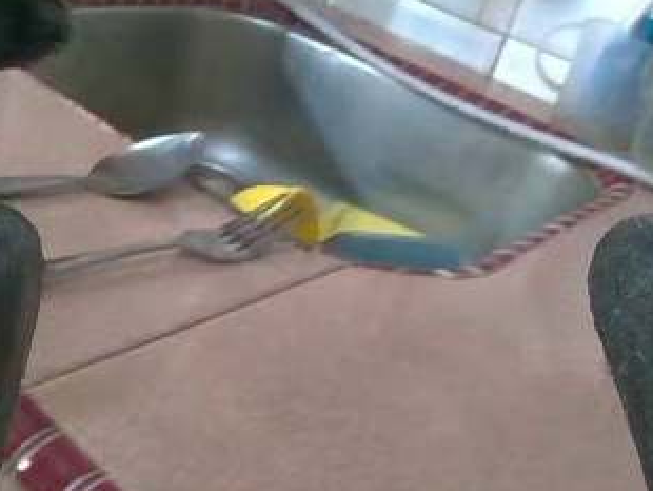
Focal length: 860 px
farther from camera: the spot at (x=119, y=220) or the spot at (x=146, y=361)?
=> The spot at (x=119, y=220).
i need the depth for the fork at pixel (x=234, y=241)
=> 35.0 centimeters.
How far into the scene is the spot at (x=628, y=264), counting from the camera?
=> 9.7 centimeters.
